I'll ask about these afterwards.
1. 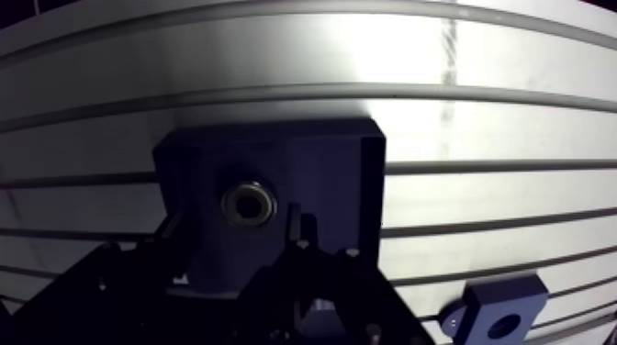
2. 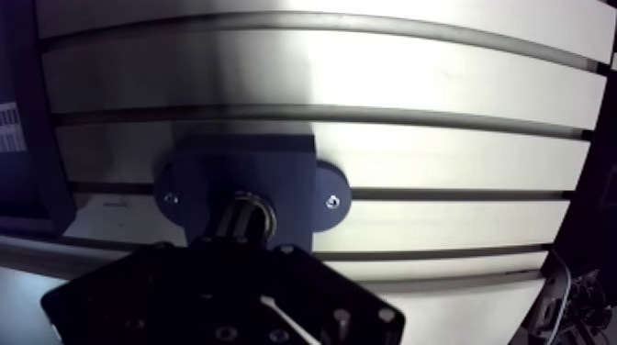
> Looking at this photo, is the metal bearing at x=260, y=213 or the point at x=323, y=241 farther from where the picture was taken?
the point at x=323, y=241
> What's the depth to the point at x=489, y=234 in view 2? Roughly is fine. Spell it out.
nine inches
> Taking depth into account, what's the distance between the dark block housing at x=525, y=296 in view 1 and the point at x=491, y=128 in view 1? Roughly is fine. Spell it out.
six inches
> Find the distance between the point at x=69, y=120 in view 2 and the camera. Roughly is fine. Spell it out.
seven inches
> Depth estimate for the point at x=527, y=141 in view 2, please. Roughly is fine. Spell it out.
eight inches
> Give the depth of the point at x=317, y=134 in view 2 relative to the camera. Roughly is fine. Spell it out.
eight inches
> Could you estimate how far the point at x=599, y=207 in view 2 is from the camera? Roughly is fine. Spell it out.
fifty-three inches
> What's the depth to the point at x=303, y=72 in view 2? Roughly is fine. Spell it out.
seven inches
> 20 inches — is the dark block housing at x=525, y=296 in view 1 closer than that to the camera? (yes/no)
yes
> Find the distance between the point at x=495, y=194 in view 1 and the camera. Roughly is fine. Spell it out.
nine inches
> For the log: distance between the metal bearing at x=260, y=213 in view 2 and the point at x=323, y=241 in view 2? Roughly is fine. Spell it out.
three inches
